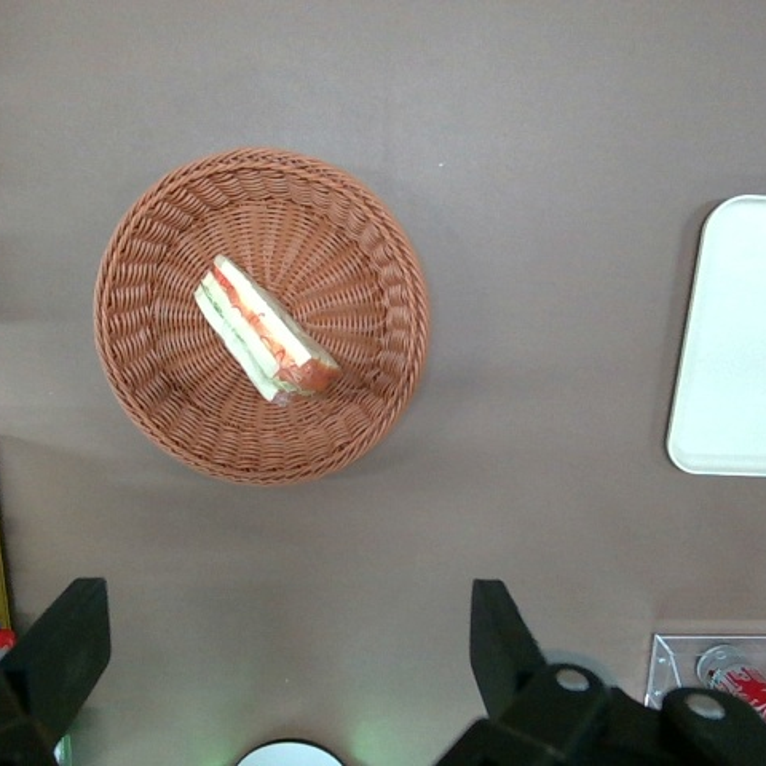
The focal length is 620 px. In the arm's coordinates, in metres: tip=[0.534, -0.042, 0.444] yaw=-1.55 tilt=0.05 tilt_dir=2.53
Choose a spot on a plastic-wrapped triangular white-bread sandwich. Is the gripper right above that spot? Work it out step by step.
Plastic-wrapped triangular white-bread sandwich: at (281, 359)
Spot straight below the gripper: (337, 360)
Gap right in the picture ≈ -0.041 m
Gap up in the picture ≈ 0.011 m
Picture right, in the arm's axes = (cos(yaw), sin(yaw)) = (cos(-1.55), sin(-1.55)) = (0.021, -1.000)
Picture up, in the arm's axes = (-sin(yaw), cos(yaw)) = (1.000, 0.021)
Move = gap right × picture right + gap up × picture up = -0.041 × (0.021, -1.000) + 0.011 × (1.000, 0.021) = (0.010, 0.041) m
Target = tip + move = (0.534, -0.042) + (0.010, 0.041) = (0.544, -0.001) m
Distance to move = √(0.010² + 0.041²) = 0.042 m
Lined up (within 0.02 m)? 0.042 ≥ 0.02, so no
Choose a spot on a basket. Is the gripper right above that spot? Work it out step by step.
Basket: at (289, 216)
Spot straight below the gripper: (337, 360)
Gap right in the picture ≈ -0.043 m
Gap up in the picture ≈ 0.125 m
Picture right, in the arm's axes = (cos(yaw), sin(yaw)) = (cos(-1.55), sin(-1.55)) = (0.021, -1.000)
Picture up, in the arm's axes = (-sin(yaw), cos(yaw)) = (1.000, 0.021)
Move = gap right × picture right + gap up × picture up = -0.043 × (0.021, -1.000) + 0.125 × (1.000, 0.021) = (0.124, 0.046) m
Target = tip + move = (0.534, -0.042) + (0.124, 0.046) = (0.658, 0.004) m
Distance to move = √(0.124² + 0.046²) = 0.132 m
Lined up (within 0.02 m)? 0.132 ≥ 0.02, so no
